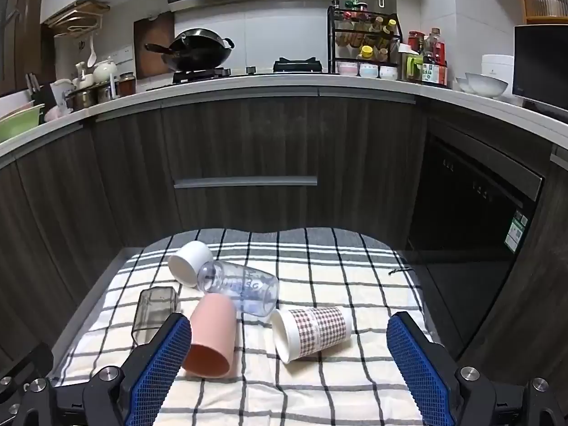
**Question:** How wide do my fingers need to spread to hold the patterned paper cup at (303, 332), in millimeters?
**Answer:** 57

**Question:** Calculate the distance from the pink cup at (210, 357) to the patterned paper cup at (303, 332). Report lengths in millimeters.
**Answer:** 131

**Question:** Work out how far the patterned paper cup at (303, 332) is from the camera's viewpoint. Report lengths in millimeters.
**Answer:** 328

